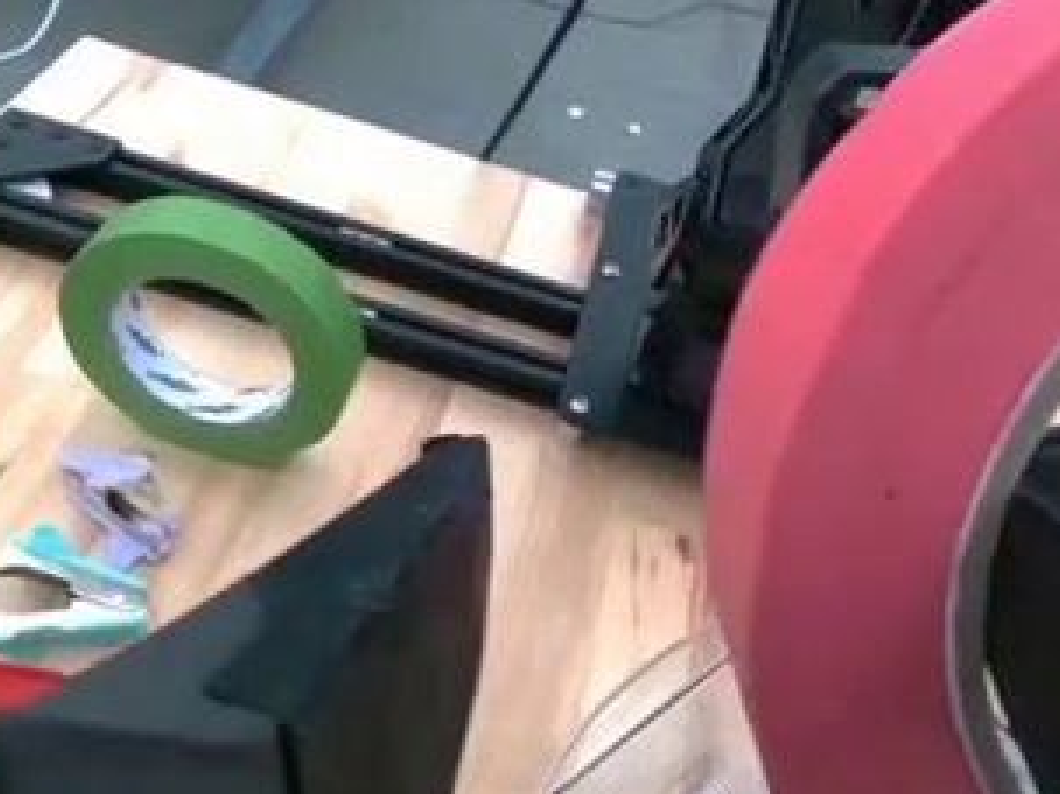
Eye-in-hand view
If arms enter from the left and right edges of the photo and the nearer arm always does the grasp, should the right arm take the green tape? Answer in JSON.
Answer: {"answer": "no"}
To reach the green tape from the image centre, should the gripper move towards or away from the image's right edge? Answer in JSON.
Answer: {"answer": "away from"}
